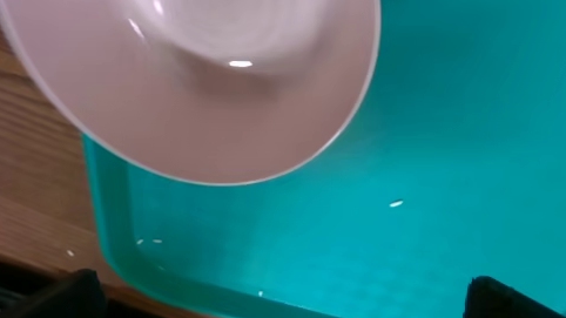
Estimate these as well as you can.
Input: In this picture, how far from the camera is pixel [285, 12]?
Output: 0.145 meters
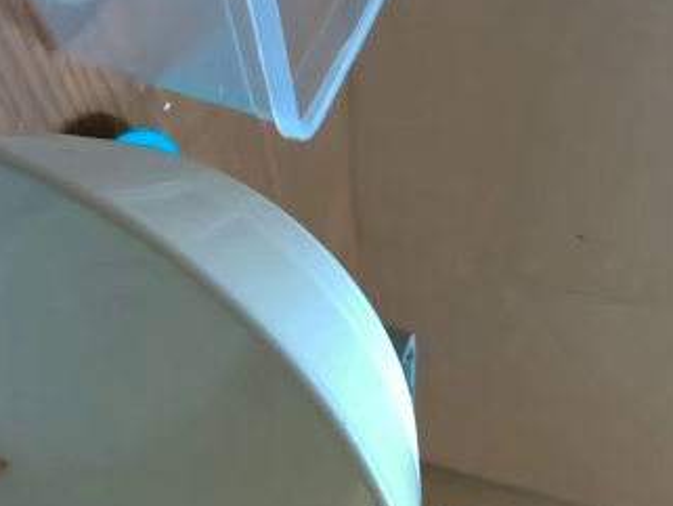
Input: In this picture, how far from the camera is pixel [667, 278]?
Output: 0.668 meters
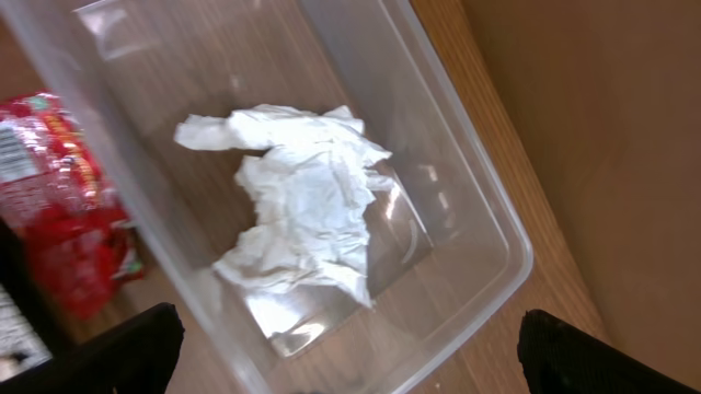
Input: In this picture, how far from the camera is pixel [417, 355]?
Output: 0.208 meters
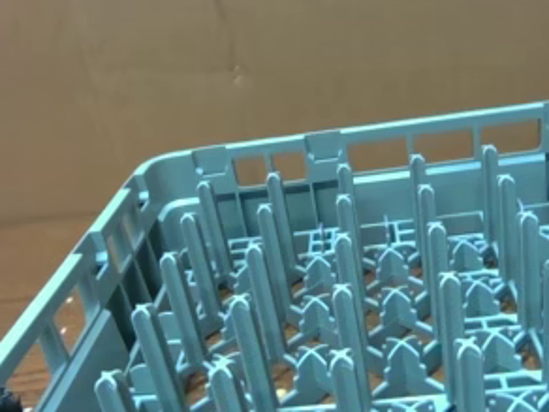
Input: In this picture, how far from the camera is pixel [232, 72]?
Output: 0.600 meters
